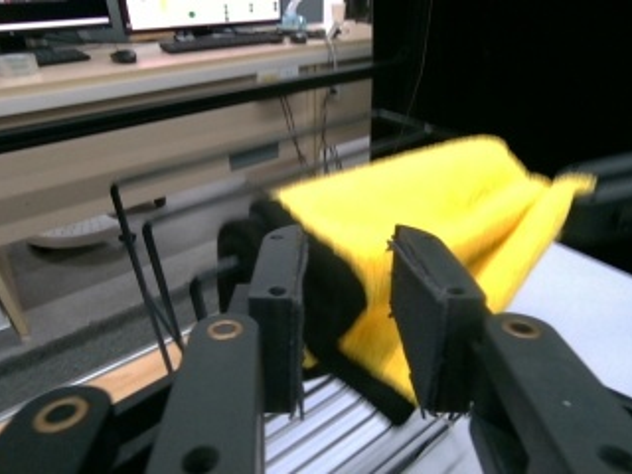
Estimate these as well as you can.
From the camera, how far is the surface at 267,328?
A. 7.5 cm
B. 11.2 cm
A. 7.5 cm
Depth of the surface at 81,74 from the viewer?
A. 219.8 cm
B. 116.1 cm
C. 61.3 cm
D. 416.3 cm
B. 116.1 cm
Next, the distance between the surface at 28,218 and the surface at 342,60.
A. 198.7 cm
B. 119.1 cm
B. 119.1 cm
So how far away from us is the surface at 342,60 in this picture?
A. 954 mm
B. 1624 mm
B. 1624 mm
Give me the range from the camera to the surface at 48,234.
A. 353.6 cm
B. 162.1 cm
B. 162.1 cm
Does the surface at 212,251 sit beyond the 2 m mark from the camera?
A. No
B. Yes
A. No
